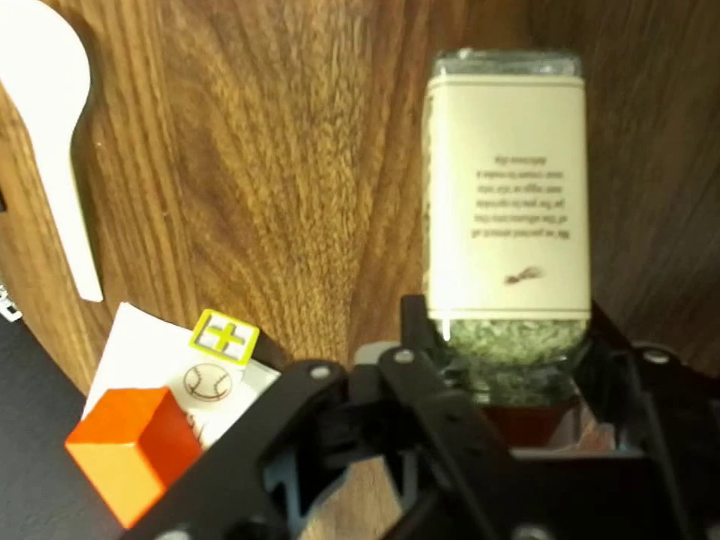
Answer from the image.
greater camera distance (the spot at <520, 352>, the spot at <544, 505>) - The spot at <520, 352>
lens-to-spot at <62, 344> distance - 32cm
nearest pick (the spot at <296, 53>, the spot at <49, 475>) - The spot at <296, 53>
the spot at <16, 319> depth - 121cm
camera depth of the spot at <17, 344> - 119cm
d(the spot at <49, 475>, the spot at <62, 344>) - 105cm
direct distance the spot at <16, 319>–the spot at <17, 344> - 6cm
